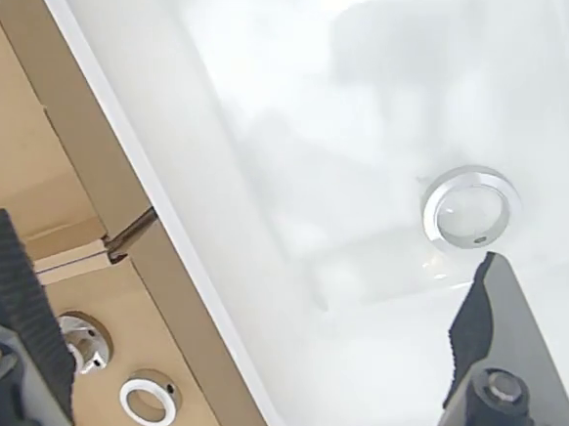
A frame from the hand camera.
the round metal flange seen at [472, 202] - width:
49 millimeters.
the round metal flange seen at [472, 202] depth from viewpoint:
253 millimeters.
